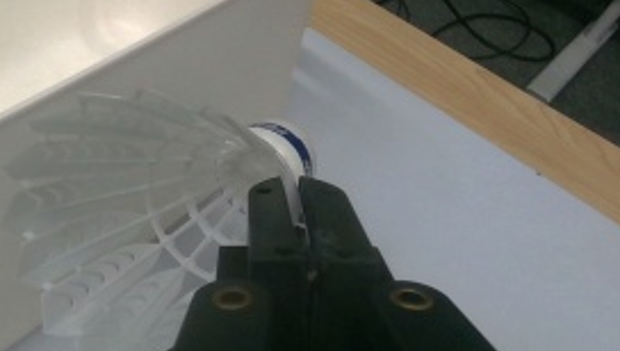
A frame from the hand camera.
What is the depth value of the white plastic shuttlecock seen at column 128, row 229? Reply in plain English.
Estimated at 154 mm.
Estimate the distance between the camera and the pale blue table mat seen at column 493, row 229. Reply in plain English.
About 320 mm from the camera.
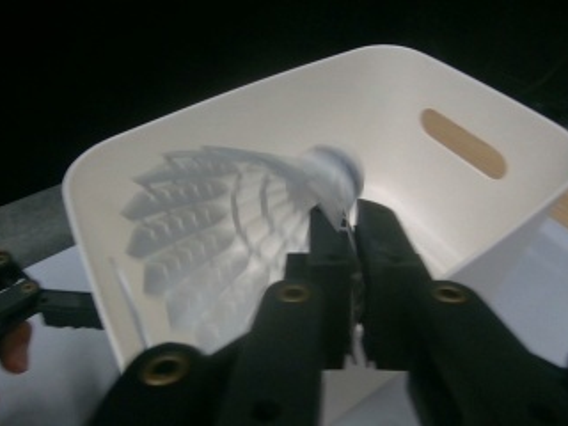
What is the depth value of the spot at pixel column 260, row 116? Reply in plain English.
Estimated at 291 mm.
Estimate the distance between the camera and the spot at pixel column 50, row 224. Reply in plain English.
About 1272 mm from the camera.
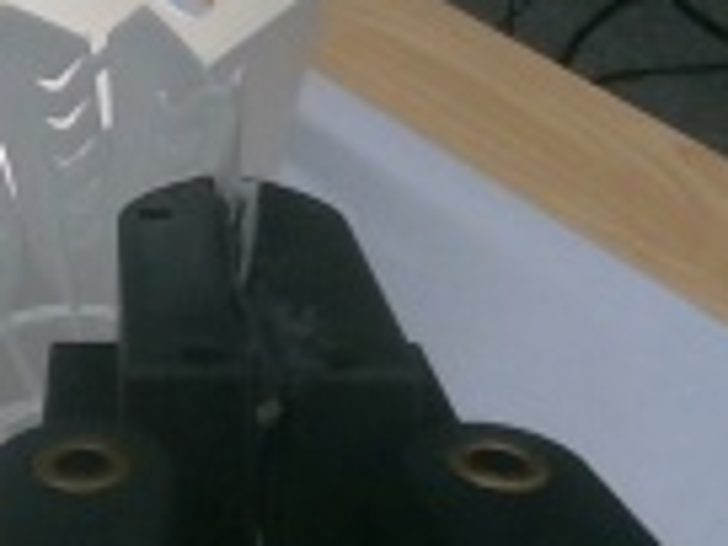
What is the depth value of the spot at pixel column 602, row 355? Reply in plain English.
Estimated at 382 mm.
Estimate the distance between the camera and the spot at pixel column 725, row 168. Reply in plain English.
About 481 mm from the camera.
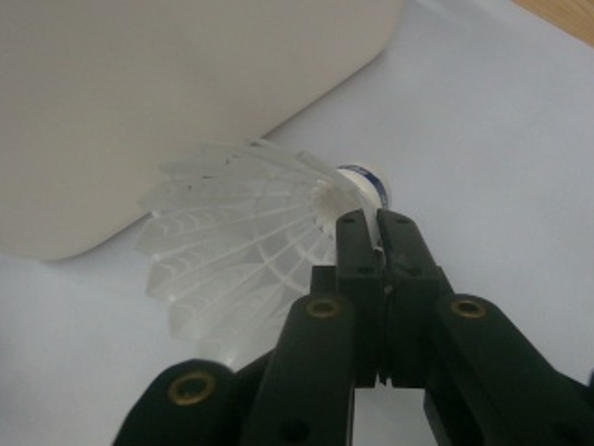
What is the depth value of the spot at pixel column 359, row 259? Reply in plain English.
Estimated at 86 mm.
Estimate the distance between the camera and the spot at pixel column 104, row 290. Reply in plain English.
About 190 mm from the camera.
